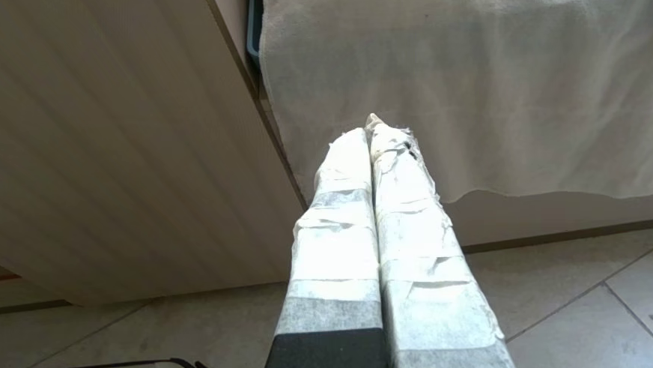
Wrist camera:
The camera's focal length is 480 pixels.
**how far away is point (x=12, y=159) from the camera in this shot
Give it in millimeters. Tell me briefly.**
From the viewpoint of this photo, point (x=12, y=159) is 429 mm away.

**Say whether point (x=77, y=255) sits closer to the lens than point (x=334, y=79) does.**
No.

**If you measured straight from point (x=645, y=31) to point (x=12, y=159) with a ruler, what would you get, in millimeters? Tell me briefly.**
As the crow flies, point (x=645, y=31) to point (x=12, y=159) is 545 mm.

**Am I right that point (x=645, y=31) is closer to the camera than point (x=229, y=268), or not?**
Yes.

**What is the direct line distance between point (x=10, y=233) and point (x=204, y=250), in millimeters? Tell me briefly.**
Point (x=10, y=233) and point (x=204, y=250) are 218 mm apart.

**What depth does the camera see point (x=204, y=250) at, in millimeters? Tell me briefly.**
Seen from the camera, point (x=204, y=250) lies at a depth of 609 mm.

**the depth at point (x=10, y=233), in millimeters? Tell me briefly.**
Seen from the camera, point (x=10, y=233) lies at a depth of 544 mm.

